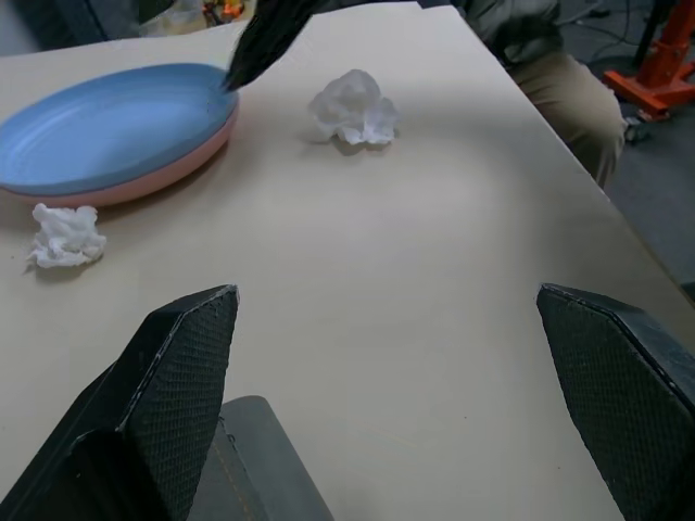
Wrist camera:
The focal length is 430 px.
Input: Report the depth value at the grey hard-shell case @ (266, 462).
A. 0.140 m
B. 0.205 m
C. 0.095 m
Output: A.
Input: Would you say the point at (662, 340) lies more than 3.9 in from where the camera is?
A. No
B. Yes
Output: A.
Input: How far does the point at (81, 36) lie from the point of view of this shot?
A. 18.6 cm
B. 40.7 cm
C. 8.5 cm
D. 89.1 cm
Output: D.
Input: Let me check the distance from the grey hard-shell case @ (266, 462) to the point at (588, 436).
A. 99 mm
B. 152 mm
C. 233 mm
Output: A.
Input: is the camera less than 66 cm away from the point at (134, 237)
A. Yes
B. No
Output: A.
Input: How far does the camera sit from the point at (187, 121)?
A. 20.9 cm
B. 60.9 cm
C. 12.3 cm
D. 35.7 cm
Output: D.
